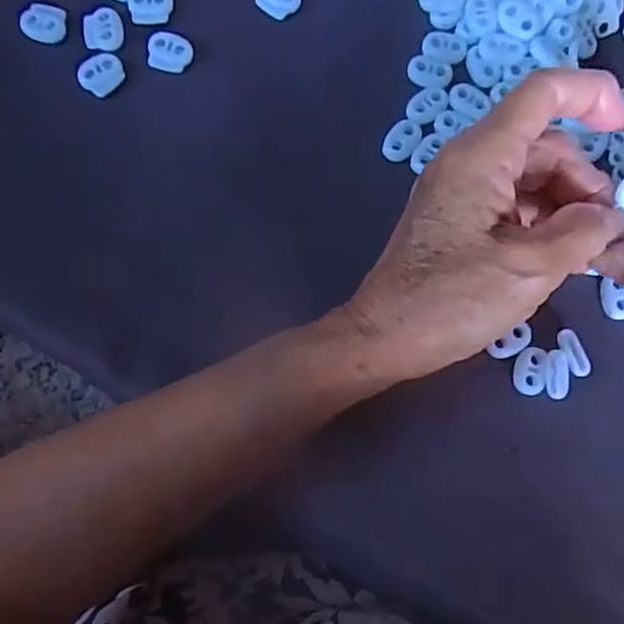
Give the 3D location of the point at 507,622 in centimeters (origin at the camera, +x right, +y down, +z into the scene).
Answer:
(8.6, 13.8, 26.7)

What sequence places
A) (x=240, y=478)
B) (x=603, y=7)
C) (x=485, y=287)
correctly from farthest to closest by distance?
(x=603, y=7) > (x=240, y=478) > (x=485, y=287)

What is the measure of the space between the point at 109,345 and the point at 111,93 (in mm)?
129

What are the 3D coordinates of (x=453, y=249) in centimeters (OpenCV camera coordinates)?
(5.0, -2.2, 22.7)

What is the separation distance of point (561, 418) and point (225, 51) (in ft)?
0.807

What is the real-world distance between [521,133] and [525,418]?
128mm

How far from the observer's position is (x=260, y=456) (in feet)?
0.801

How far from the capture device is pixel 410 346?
0.226 m

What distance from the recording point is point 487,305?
8.79 inches

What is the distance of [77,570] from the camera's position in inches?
9.29

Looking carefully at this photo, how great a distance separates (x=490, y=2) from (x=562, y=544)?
0.869 feet

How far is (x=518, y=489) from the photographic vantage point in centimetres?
28.2

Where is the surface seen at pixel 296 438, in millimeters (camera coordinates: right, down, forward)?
(-6, 50, 245)

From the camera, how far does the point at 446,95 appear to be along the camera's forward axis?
326 mm

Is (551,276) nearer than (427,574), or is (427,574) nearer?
(551,276)

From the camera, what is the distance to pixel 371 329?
0.229 metres

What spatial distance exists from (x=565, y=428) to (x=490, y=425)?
0.033 m

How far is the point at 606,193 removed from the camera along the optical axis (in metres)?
0.256

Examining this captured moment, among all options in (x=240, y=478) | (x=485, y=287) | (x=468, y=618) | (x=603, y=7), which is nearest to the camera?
(x=485, y=287)

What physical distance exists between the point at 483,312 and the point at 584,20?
0.200 m

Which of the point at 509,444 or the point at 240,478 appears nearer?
the point at 240,478

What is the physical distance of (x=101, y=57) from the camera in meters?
0.330

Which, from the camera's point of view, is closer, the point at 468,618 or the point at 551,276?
the point at 551,276
